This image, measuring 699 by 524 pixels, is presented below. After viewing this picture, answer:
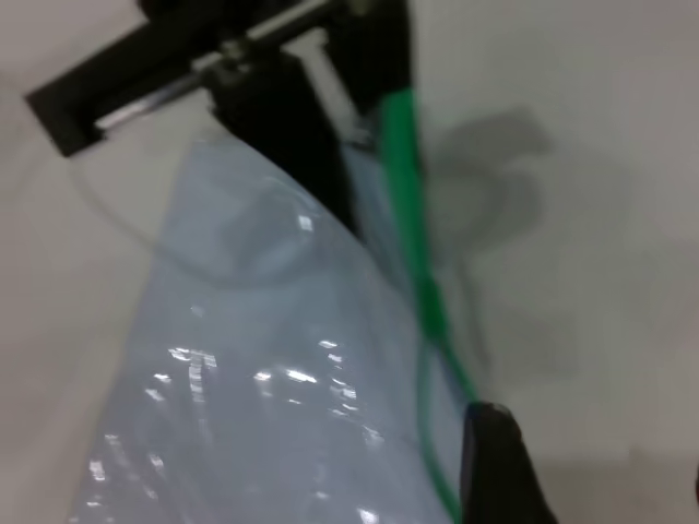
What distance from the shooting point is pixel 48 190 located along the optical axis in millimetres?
313

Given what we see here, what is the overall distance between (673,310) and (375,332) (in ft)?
0.344

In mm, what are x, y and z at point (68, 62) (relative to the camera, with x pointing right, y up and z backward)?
(-139, 103, -338)

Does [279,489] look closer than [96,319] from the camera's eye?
Yes

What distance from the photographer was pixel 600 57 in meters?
0.267

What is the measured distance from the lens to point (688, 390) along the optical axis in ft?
0.723

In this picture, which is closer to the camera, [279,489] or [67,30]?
[279,489]

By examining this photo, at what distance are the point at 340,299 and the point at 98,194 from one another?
4.96 inches

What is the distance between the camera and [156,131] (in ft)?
1.012

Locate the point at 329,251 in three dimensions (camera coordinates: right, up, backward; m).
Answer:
(-0.006, 0.007, -0.270)

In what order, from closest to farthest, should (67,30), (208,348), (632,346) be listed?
(632,346)
(208,348)
(67,30)

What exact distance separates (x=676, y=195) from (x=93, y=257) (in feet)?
0.780

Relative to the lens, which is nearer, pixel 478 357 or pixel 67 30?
pixel 478 357

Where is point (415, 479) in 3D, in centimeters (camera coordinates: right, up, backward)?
(2.6, -7.6, -23.7)

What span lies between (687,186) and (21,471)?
280 mm

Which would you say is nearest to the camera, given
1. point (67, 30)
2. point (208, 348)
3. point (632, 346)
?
point (632, 346)

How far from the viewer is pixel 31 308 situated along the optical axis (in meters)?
0.295

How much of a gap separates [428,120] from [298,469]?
148 millimetres

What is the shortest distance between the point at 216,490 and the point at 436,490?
0.080 metres

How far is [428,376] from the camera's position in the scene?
24.6cm

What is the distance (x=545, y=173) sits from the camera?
0.842ft

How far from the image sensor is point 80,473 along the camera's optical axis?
0.264 m

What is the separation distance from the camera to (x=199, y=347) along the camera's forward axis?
269mm
